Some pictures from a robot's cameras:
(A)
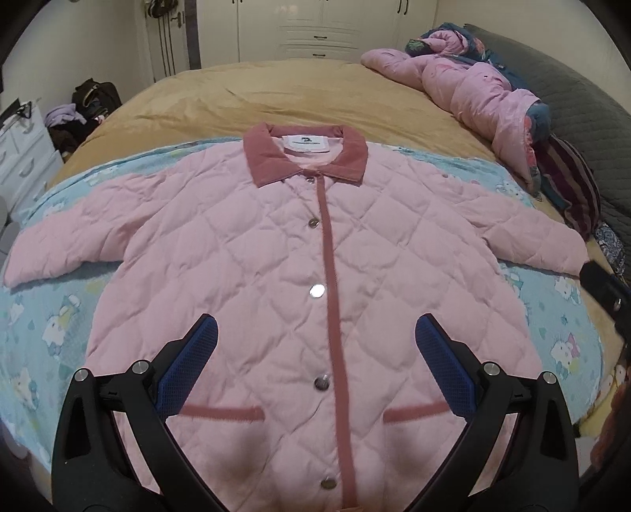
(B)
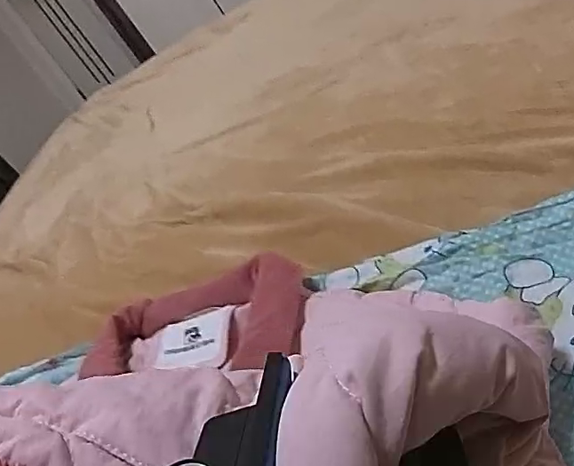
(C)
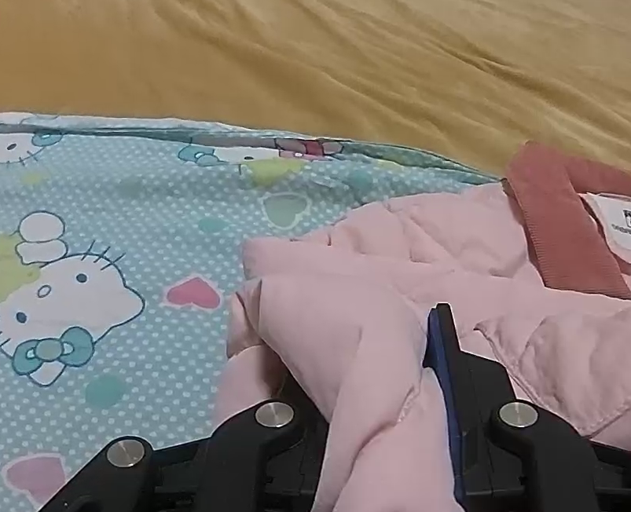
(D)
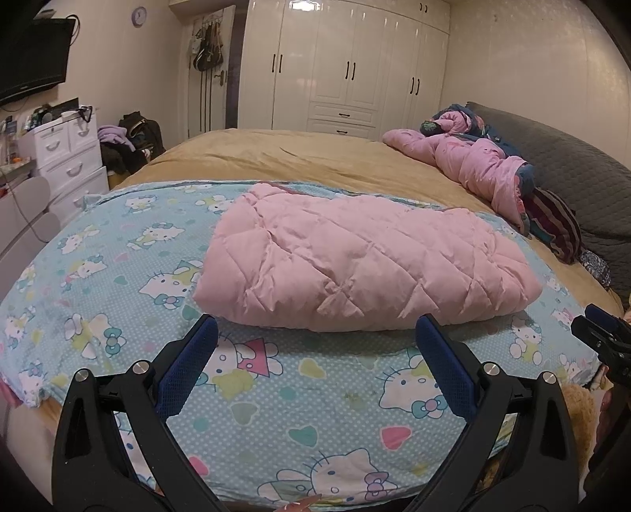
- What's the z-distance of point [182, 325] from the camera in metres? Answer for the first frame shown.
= 0.219
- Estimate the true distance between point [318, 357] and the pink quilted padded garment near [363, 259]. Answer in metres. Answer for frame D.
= 0.125
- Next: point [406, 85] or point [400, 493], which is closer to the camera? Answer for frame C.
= point [400, 493]
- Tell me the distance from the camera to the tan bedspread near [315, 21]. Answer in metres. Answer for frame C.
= 0.475
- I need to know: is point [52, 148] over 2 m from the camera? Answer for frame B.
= nope
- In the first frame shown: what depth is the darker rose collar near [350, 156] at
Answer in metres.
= 0.409
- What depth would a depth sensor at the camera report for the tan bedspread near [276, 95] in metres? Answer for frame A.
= 0.700
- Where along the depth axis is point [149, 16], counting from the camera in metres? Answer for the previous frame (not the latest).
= 0.451
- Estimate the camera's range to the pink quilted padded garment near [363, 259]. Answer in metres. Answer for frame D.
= 0.272
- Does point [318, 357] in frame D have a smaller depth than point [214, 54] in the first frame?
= yep
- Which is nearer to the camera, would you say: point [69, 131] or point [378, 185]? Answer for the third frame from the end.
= point [378, 185]
